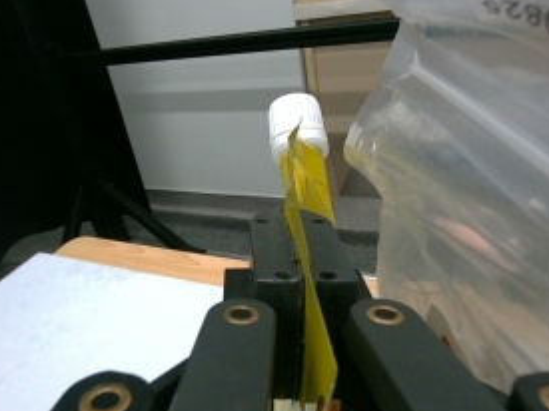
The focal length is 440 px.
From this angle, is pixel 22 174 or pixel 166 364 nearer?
pixel 166 364

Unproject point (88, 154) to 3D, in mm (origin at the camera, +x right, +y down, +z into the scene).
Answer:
(-603, -165, 1375)

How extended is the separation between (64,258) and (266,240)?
483 millimetres

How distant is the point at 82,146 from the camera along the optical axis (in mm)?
1350

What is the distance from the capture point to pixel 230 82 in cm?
139.5

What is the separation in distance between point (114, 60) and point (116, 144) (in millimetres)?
339

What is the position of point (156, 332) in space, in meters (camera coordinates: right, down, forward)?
(-0.107, 0.115, 0.384)

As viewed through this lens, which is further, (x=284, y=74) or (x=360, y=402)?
(x=284, y=74)

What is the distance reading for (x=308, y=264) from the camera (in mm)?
86

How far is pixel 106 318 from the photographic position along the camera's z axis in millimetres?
409

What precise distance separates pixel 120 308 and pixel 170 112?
3.989ft

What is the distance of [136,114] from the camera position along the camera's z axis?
158.2 cm

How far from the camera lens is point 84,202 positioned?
1.450m

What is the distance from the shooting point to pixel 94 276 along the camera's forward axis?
0.466 m

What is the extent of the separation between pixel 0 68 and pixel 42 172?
0.359 meters

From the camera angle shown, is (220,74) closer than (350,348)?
No

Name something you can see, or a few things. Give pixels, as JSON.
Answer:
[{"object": "white screw cap", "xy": [298, 120]}, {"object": "clear plastic bag", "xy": [526, 196]}]

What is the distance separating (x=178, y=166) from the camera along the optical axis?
1.658 meters
